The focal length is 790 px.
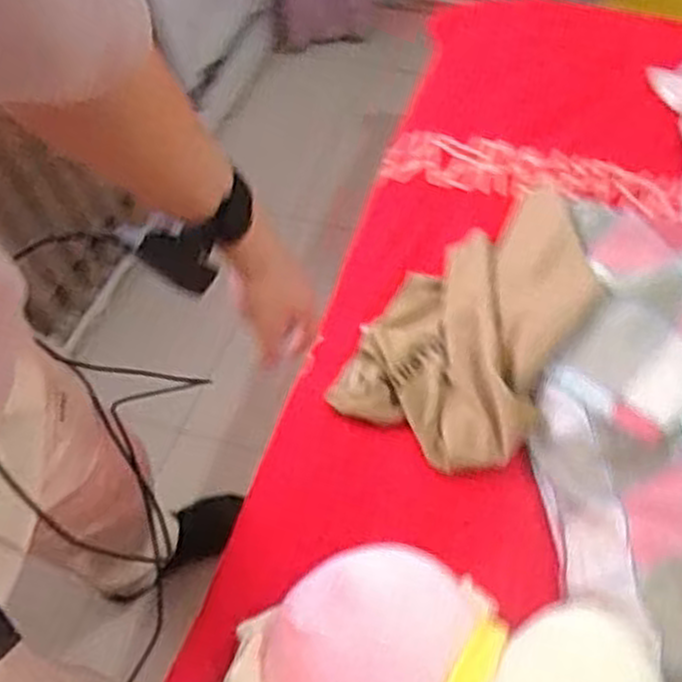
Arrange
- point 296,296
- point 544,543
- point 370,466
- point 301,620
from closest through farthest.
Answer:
point 296,296 → point 301,620 → point 544,543 → point 370,466

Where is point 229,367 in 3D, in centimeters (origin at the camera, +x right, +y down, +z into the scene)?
(-19.9, 4.9, 157.5)

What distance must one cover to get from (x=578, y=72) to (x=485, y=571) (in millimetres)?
913

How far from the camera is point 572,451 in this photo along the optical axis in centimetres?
95.9

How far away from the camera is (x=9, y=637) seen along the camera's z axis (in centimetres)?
61.1

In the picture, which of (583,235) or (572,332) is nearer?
(572,332)

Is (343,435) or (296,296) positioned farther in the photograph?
(343,435)

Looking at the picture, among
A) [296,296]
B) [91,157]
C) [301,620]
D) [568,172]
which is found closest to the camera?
[91,157]

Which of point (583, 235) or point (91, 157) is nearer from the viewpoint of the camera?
point (91, 157)

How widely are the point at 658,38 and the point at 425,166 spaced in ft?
1.684

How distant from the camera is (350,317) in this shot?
136.1cm

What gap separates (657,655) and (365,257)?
791 millimetres

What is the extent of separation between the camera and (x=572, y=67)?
138.8cm

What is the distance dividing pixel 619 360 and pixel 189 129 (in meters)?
0.603

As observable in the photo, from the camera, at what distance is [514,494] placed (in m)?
0.986

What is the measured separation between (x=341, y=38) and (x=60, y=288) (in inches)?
61.59

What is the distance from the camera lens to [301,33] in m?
2.077

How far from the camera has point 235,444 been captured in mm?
1619

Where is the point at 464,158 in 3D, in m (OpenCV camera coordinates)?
(0.214, -0.307, 1.315)

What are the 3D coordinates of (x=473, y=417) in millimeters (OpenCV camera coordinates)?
(181, 101, 1040)

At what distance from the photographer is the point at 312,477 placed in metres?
1.063

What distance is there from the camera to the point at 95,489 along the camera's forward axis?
0.890 meters

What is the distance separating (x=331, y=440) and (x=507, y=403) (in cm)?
23.9
